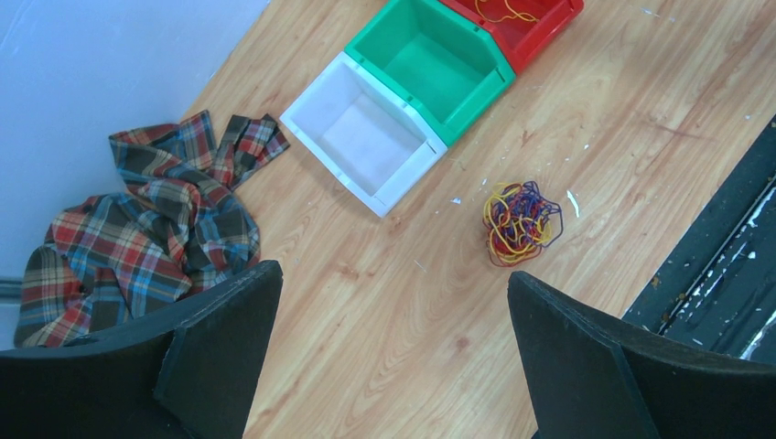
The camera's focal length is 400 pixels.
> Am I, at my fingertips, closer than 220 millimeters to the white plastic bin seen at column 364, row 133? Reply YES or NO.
NO
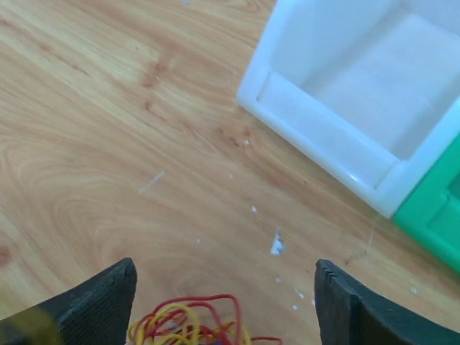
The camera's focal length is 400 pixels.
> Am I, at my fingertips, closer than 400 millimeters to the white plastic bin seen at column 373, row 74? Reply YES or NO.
YES
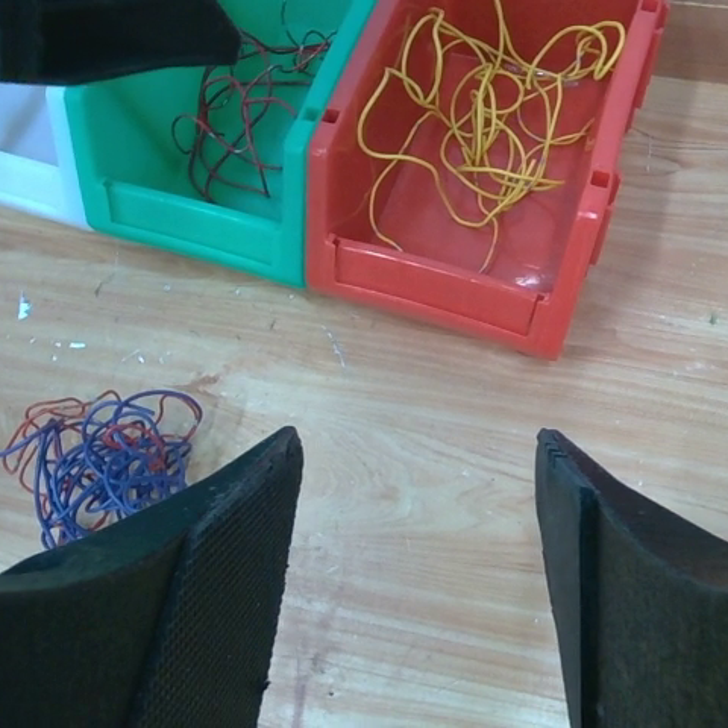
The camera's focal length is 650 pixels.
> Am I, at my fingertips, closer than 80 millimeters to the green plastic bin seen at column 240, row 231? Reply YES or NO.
NO
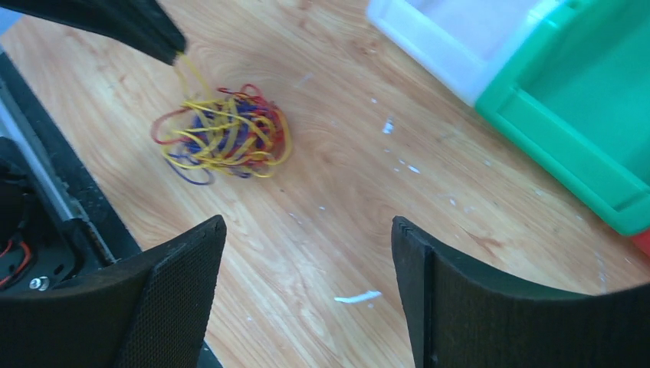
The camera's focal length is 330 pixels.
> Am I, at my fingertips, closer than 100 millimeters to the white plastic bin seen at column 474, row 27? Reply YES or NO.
NO
